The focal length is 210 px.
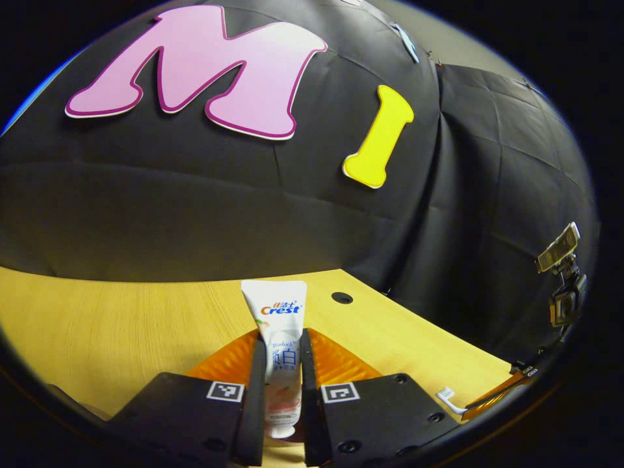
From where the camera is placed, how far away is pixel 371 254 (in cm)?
61.2

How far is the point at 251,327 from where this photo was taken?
29.6 centimetres

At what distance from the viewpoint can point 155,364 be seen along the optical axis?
0.498ft

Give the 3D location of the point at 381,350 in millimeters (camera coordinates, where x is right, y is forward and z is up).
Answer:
(131, 304, -231)

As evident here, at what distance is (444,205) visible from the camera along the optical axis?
663mm

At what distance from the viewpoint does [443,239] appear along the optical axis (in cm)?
68.1

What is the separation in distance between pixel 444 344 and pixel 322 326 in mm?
300

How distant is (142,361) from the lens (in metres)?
0.145

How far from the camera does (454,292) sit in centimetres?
64.2

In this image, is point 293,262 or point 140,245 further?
point 293,262

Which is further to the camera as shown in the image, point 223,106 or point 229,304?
point 229,304

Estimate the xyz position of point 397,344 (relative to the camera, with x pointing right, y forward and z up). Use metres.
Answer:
(0.172, 0.325, -0.238)

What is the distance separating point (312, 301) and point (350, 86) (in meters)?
0.504

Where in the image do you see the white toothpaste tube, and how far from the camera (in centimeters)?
(276, 325), 11.6 centimeters

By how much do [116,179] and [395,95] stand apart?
0.598 metres

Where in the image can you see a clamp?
[567, 287]

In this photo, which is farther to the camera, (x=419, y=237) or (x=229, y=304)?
(x=419, y=237)

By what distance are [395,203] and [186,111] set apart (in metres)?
0.553

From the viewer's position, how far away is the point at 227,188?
285 millimetres
